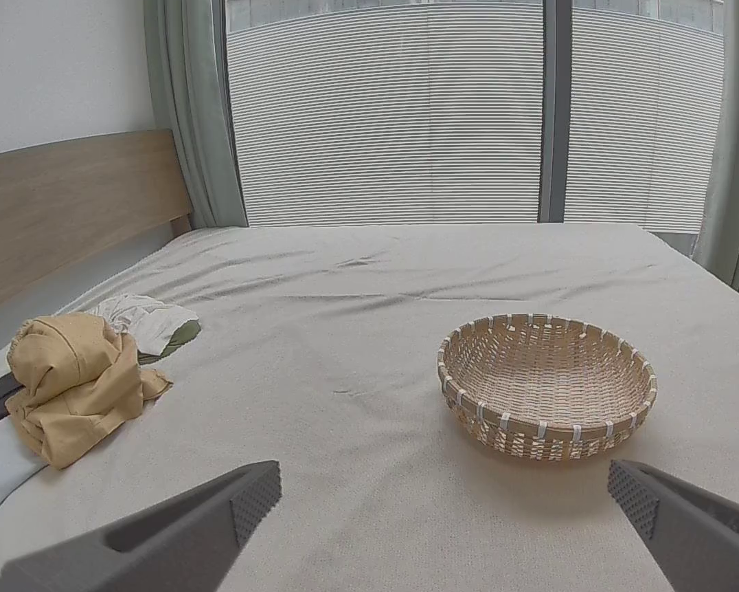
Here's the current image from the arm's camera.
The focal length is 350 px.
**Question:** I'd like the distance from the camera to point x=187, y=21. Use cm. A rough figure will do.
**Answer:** Around 119 cm.

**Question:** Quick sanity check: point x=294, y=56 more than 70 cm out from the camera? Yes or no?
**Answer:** Yes.

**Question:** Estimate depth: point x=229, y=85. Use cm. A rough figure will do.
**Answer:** Around 146 cm.

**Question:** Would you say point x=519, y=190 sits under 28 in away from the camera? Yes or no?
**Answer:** No.

